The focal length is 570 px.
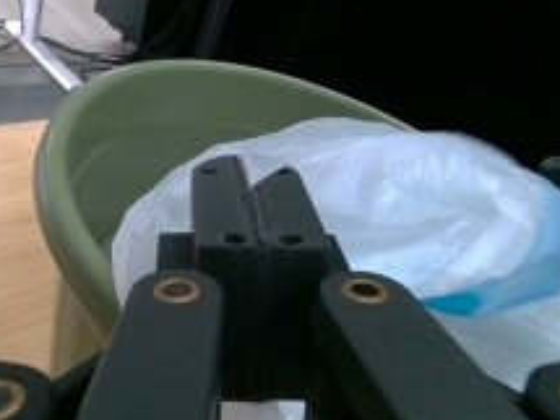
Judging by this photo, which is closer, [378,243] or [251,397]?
[251,397]

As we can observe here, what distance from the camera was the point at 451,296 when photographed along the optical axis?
0.138 metres

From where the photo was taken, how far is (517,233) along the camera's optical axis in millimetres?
144

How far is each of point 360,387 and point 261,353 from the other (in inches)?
1.11

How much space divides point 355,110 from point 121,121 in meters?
0.126

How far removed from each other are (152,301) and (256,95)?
0.229 meters

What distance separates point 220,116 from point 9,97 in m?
1.632

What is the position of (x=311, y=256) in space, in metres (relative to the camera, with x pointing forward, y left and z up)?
(0.088, -0.004, -0.007)

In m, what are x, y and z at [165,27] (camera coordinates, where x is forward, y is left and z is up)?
(1.874, 0.388, 0.614)

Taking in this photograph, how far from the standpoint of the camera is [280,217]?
0.096 metres

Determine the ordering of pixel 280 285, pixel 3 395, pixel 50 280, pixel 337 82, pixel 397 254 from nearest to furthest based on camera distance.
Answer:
1. pixel 3 395
2. pixel 280 285
3. pixel 397 254
4. pixel 50 280
5. pixel 337 82

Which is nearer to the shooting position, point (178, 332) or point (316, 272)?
point (178, 332)

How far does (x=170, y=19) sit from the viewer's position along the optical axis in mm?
1853

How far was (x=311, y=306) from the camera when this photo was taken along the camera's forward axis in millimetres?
90

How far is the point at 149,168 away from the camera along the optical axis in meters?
0.264

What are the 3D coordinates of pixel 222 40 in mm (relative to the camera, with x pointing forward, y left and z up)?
(1643, 170, 493)

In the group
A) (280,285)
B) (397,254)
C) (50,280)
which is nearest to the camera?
(280,285)

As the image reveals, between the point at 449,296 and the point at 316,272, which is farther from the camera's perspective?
the point at 449,296

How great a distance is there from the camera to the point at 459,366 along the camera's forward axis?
6.5 cm

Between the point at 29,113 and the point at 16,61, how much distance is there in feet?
1.128

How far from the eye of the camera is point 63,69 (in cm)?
188.5

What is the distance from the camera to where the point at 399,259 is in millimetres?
135

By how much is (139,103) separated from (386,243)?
150 millimetres
